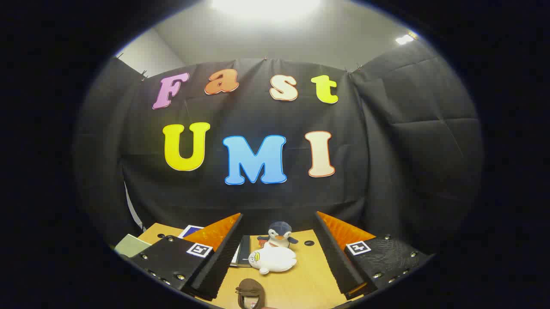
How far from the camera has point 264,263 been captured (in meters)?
0.381

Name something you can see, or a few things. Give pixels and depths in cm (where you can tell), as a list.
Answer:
- small penguin plush (279,234): 48.9 cm
- white plush toy (273,259): 39.2 cm
- small square black-and-white marker (200,249)

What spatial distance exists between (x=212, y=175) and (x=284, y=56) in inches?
45.15

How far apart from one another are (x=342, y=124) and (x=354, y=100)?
10.25 inches

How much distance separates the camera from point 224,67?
0.755m

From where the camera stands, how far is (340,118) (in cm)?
83.7

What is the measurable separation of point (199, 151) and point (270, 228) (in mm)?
606

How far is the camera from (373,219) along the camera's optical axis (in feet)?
2.200

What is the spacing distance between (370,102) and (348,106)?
0.165 meters

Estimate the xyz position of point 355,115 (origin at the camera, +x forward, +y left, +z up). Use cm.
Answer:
(83.6, -52.8, 35.8)

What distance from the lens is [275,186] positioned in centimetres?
77.5

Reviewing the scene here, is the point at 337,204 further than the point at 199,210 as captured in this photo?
Yes

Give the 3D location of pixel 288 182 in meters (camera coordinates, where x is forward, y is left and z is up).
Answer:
(0.785, -0.050, -0.146)

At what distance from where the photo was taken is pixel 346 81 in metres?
0.841

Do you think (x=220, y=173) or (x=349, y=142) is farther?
(x=349, y=142)

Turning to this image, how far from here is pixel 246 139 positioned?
76.3 cm

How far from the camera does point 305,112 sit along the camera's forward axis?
32.10 inches
